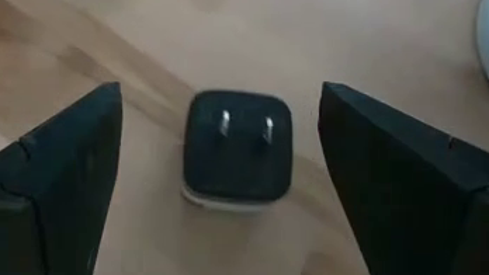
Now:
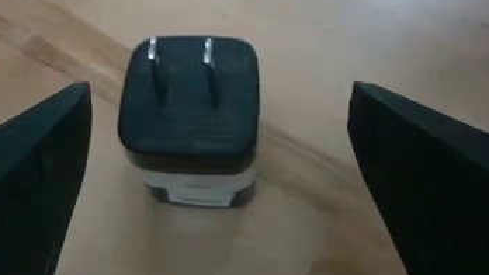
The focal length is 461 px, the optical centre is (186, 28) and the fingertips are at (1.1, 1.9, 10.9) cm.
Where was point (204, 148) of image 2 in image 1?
[249, 191]
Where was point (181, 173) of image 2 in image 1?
[225, 200]
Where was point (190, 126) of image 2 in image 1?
[239, 173]
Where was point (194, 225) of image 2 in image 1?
[217, 223]
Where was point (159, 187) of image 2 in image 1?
[199, 203]
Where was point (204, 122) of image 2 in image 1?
[250, 171]
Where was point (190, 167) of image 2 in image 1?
[234, 199]
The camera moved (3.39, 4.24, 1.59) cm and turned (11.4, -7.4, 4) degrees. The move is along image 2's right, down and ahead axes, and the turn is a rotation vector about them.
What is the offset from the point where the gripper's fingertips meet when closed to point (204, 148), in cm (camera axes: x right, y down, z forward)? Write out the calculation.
In image 1: (249, 191)
Lens distortion: small
With the camera's turn undone = (249, 191) rotated by (-11.4, 7.4, -4) degrees = (337, 303)
Shift in y = 303 - 148 = 155 px
Pixels from centre = 303 - 28 = 275 px
Depth = (focal length · move down - pixels from centre · move ahead) / shift = (461 · 4.24 - 275 · 1.59) / 155 = (1954.64 - 437.25) / 155 = 1517.39 / 155 = 9.8 cm
Right of the camera = (x - centre x) · depth / focal length = (204 - 186) · 9.8 / 461 = 0.4 cm
Down from the camera = (y - centre y) · depth / focal length = (148 - 28) · 9.8 / 461 = 2.6 cm
From the fingertips = (right, down, depth) - fingertips = (0.4, 2.6, 9.8) - (1.1, 1.9, 10.9) = (-0.7, 0.7, -1.1) cm
Would the fingertips close on that exact spot? yes
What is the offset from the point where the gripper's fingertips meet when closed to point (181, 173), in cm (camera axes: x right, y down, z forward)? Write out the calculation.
In image 1: (225, 200)
Lens distortion: small
With the camera's turn undone = (225, 200) rotated by (-11.4, 7.4, -4) degrees = (311, 314)
Shift in y = 314 - 173 = 141 px
Pixels from centre = 314 - 28 = 286 px
Depth = (focal length · move down - pixels from centre · move ahead) / shift = (461 · 4.24 - 286 · 1.59) / 141 = (1954.64 - 454.74) / 141 = 1499.9 / 141 = 10.6 cm
Right of the camera = (x - centre x) · depth / focal length = (181 - 186) · 10.6 / 461 = -0.1 cm
Down from the camera = (y - centre y) · depth / focal length = (173 - 28) · 10.6 / 461 = 3.3 cm
From the fingertips = (right, down, depth) - fingertips = (-0.1, 3.3, 10.6) - (1.1, 1.9, 10.9) = (-1.2, 1.4, -0.3) cm
Would the fingertips close on that exact spot? maybe
